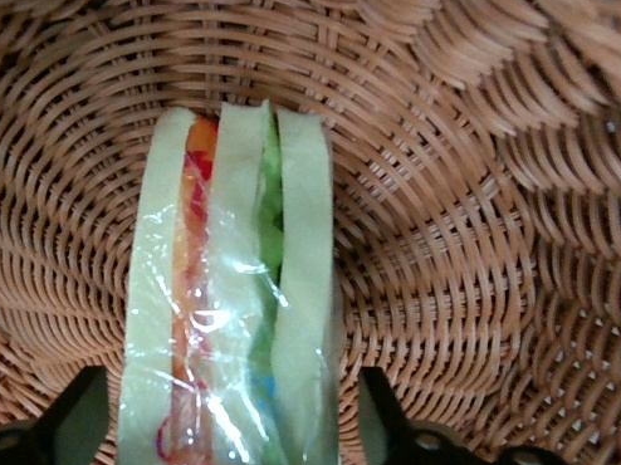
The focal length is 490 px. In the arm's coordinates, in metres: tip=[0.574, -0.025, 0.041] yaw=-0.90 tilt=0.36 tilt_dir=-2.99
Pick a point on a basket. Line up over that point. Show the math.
Basket: pixel (470, 166)
Going straight down, the gripper lands at: (252, 330)
Gap right in the image ~ 0.068 m
Gap up in the image ~ 0.070 m
Image right, in the arm's axes = (cos(yaw), sin(yaw)) = (cos(-0.90), sin(-0.90)) = (0.622, -0.783)
Image up, in the arm's axes = (-sin(yaw), cos(yaw)) = (0.783, 0.622)
Move = gap right * image right + gap up * image up = 0.068 * (0.622, -0.783) + 0.070 * (0.783, 0.622) = (0.097, -0.010) m
New position = tip + move = (0.574, -0.025) + (0.097, -0.010) = (0.671, -0.035) m
Distance to move = sqrt(0.097**2 + (-0.010)**2) = 0.098 m
Lined up before the move (within 0.02 m)? 0.098 >= 0.02, so no
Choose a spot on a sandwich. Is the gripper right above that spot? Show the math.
Sandwich: pixel (225, 329)
Going straight down, the gripper lands at: (252, 330)
Gap right in the image ~ 0.007 m, ignoring height (the point only appears left of the landing spot because of the viewpoint)
Gap up in the image ~ 0.048 m
Image right, in the arm's axes = (cos(yaw), sin(yaw)) = (cos(-0.90), sin(-0.90)) = (0.622, -0.783)
Image up, in the arm's axes = (-sin(yaw), cos(yaw)) = (0.783, 0.622)
Move = gap right * image right + gap up * image up = 0.007 * (0.622, -0.783) + 0.048 * (0.783, 0.622) = (0.042, 0.024) m
New position = tip + move = (0.574, -0.025) + (0.042, 0.024) = (0.616, -0.001) m
Distance to move = sqrt(0.042**2 + 0.024**2) = 0.048 m
Lined up (within 0.02 m)? 0.048 >= 0.02, so no
